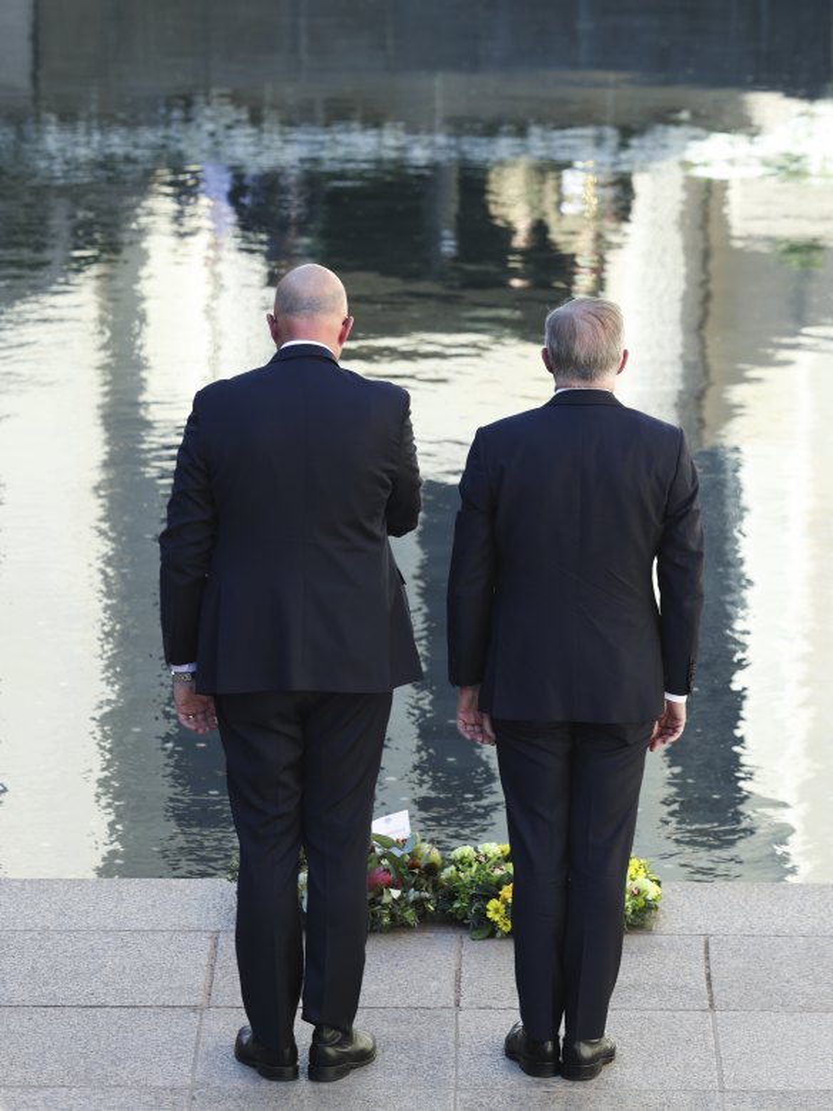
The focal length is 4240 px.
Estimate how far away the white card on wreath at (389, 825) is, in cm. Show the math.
Opposite edges: (371, 825), (410, 825)
True span ~ 10.8 cm
Span in pixels = 410 - 371 = 39 px
Distance = focal length * true span / span in pixels = 4240 * 10.8 / 39 = 1174.2 cm
